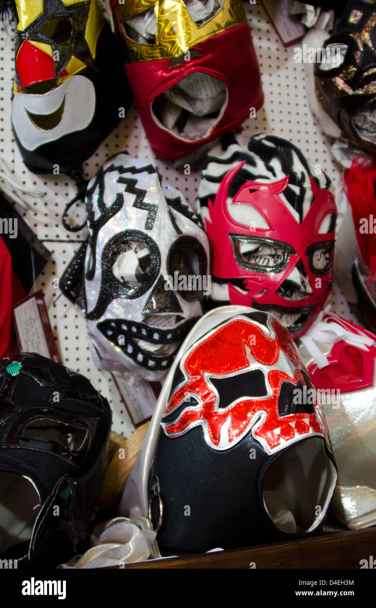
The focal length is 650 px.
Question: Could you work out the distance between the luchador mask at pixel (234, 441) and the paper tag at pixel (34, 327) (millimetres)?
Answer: roughly 296 millimetres

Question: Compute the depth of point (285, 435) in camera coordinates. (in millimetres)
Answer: roughly 618 millimetres

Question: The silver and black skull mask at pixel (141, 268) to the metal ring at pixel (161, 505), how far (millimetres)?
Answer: roughly 269 millimetres

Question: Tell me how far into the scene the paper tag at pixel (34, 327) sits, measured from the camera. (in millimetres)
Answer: roughly 783 millimetres

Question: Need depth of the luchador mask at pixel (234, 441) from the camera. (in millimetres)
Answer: roughly 625 millimetres

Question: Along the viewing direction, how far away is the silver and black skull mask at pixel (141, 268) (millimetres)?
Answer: roughly 764 millimetres

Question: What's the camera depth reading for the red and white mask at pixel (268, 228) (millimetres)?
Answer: roughly 776 millimetres

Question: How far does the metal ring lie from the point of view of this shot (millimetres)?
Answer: roughly 648 millimetres

